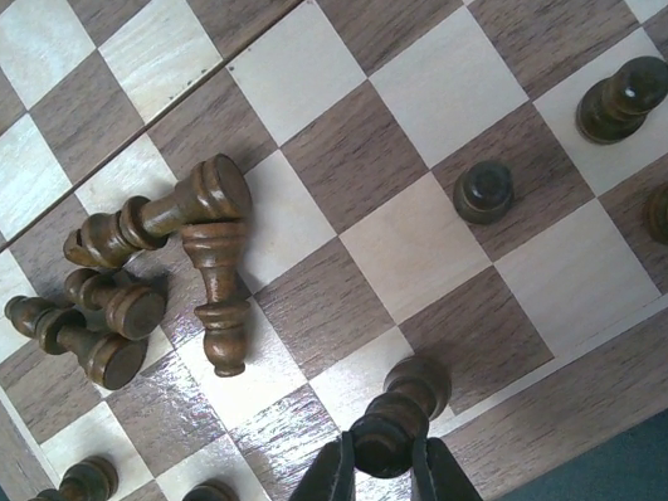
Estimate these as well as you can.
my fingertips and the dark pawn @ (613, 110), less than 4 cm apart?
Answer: no
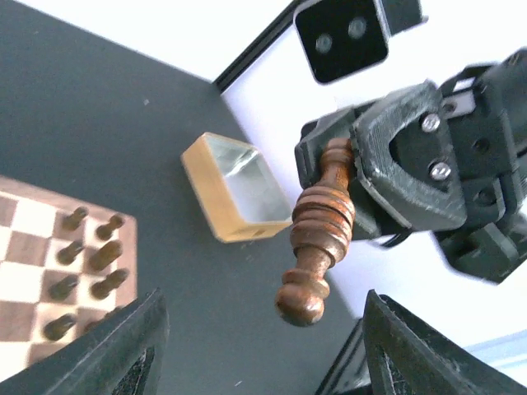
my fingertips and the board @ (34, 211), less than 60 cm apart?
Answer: yes
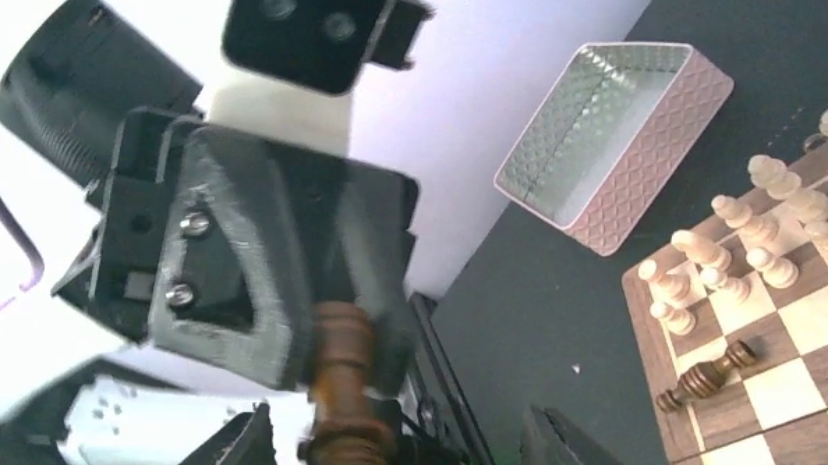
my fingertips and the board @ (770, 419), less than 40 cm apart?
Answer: yes
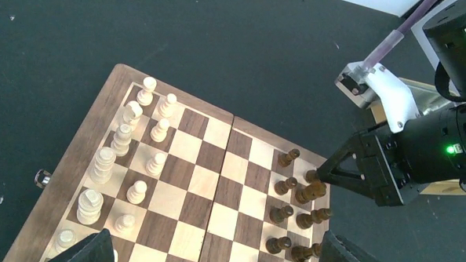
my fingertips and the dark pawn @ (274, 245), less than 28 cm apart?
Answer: yes
